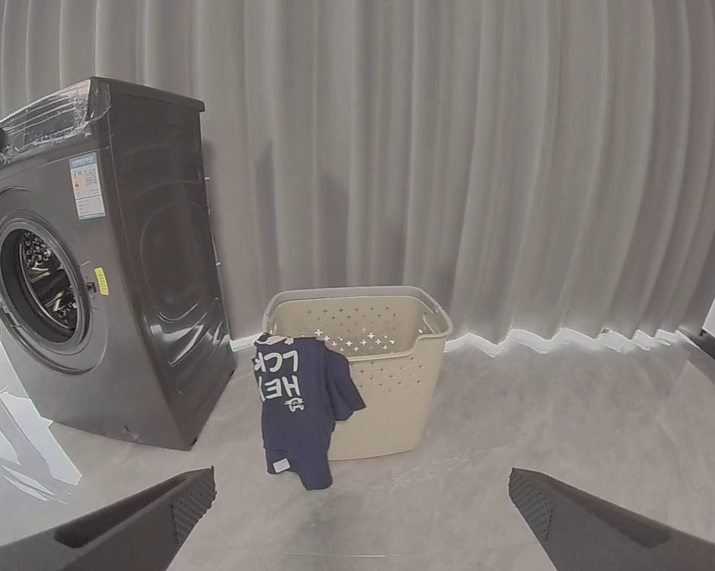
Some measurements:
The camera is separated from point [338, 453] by 675mm.
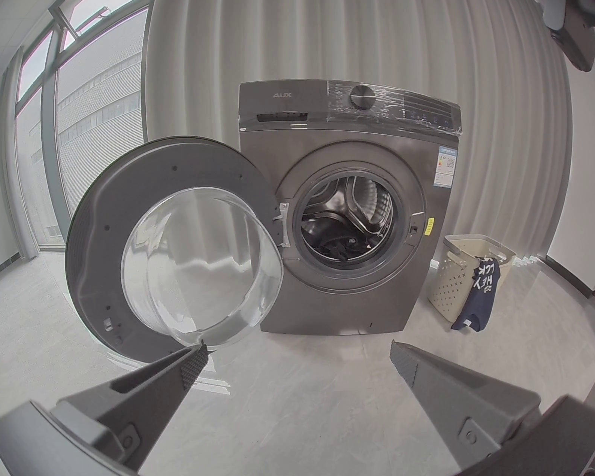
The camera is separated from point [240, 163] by 347mm.
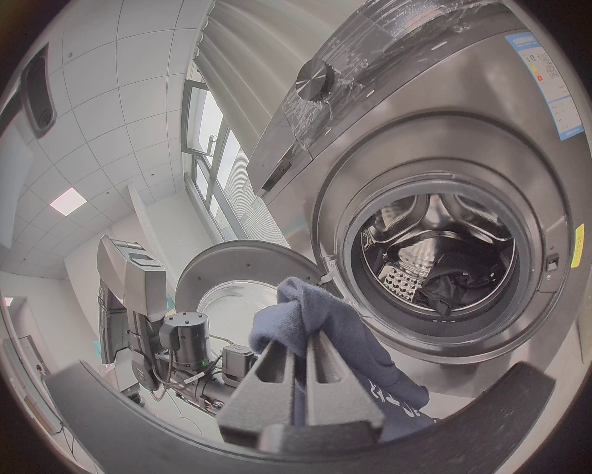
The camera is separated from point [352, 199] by 235mm.
